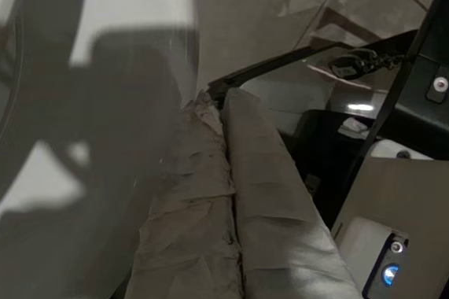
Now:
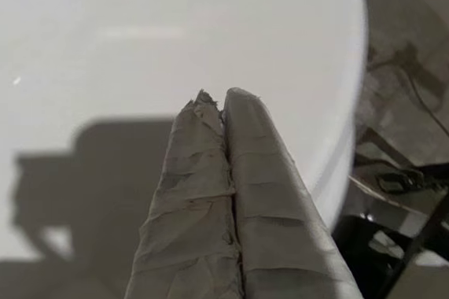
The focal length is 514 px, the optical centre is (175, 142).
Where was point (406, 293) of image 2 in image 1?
[360, 194]
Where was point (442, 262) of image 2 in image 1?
[399, 148]
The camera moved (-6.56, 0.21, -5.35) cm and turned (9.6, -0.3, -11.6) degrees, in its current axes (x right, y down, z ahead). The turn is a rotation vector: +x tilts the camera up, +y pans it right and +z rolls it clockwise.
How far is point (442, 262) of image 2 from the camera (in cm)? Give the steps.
In image 1: (399, 148)
Lens distortion: small
With the camera's turn undone = (399, 148) rotated by (-9.6, 0.3, 11.6) degrees = (393, 281)
Parallax in x = 393 - 442 = -49 px
Pixels from centre = 393 - 175 = 218 px
Depth = (focal length × move right - pixels from centre × move ahead) / parallax = (514 × (-6.56) - 218 × (-5.35)) / (-49) = (-3371.84 - (-1166.3)) / (-49) = -2205.54 / (-49) = 45.0 cm
